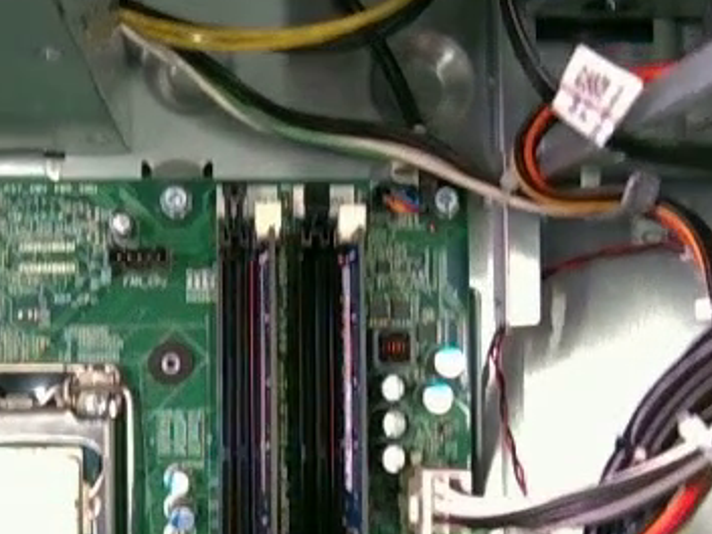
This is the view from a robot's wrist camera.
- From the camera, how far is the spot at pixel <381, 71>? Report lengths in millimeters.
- ~237 millimeters
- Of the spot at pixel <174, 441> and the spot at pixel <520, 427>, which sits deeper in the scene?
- the spot at pixel <520, 427>
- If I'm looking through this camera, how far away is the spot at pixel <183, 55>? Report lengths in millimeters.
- ~206 millimeters
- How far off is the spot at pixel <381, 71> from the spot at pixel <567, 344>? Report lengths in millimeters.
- ~96 millimeters
